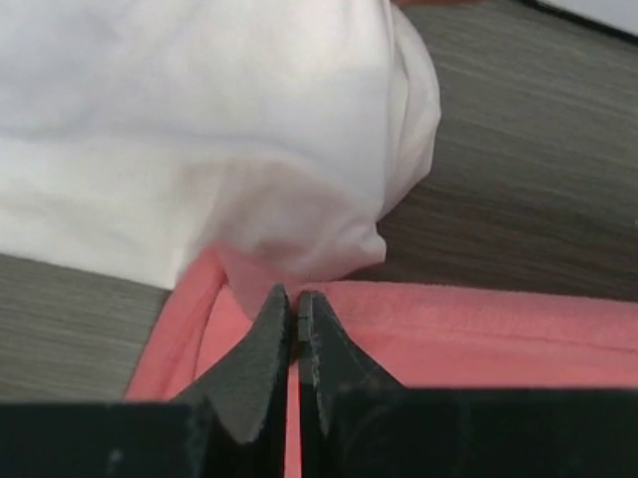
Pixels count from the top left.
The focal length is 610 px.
sensor-to-point 302,114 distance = 10.7 in
range point 302,114 to point 249,239 = 2.4 in
point 280,371 distance from viewpoint = 3.7 in
point 194,99 depth (from camera) = 10.3 in
point 249,239 distance from viewpoint = 10.7 in
line length point 280,371 to point 194,99 = 7.5 in
point 80,22 depth value = 9.9 in
range point 595,112 to point 280,366 = 11.5 in
